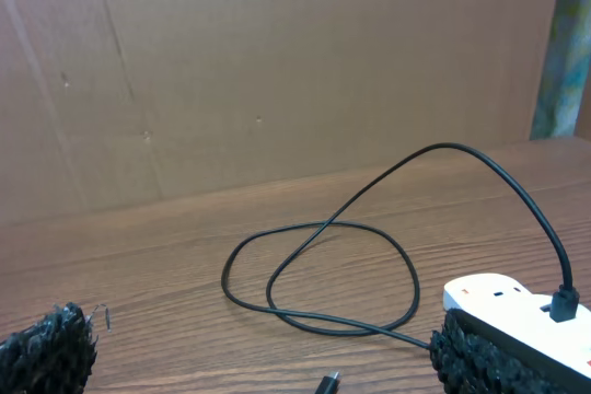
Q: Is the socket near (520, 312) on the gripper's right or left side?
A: Right.
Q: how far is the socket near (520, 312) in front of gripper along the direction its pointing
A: 5.4 cm.
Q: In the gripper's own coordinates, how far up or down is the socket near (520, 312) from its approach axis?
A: Down by 4.5 cm.
